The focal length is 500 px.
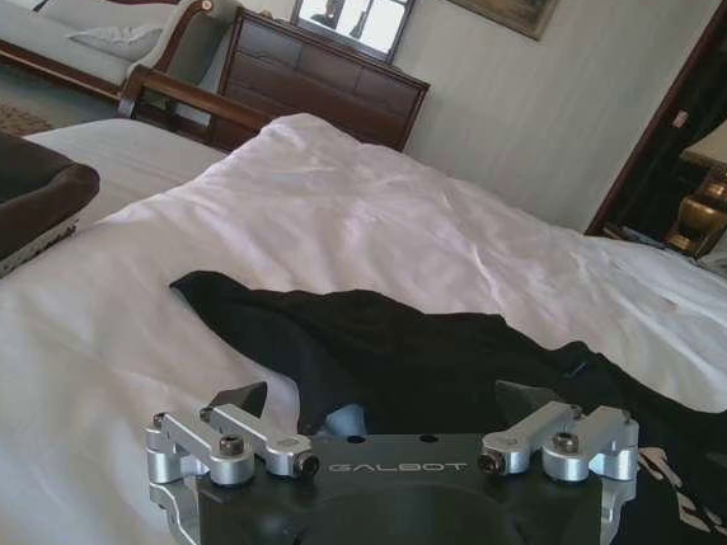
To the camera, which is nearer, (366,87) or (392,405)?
(392,405)

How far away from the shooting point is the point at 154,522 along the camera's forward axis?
205mm

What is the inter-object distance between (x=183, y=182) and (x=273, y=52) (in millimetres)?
1921

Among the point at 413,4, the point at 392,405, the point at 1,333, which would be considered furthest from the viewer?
the point at 413,4

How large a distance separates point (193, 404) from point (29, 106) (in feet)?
9.68

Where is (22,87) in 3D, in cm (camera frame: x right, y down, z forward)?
(-190.5, -103.7, 274.7)

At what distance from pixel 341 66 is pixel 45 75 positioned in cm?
154.2

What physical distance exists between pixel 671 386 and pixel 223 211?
59.8 centimetres

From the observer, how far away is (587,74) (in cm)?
326.8

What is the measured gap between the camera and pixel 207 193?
1.929 feet

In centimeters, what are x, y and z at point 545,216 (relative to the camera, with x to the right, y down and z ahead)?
(131.7, -40.4, 363.6)

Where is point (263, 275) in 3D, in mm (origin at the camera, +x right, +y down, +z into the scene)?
(-93, 2, 466)

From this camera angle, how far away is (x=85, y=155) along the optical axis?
105.3cm

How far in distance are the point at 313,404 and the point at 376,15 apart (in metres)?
3.25

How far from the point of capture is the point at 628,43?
320.4cm

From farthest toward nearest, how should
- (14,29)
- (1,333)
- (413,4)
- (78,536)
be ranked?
(413,4) → (14,29) → (1,333) → (78,536)

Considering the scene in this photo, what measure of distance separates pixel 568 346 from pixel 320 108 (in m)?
2.58

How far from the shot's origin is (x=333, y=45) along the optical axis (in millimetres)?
2760

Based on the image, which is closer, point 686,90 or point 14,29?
point 14,29

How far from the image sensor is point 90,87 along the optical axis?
8.388ft

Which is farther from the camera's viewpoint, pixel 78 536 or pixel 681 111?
pixel 681 111

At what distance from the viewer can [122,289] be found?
0.33 meters

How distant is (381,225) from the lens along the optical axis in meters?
0.76
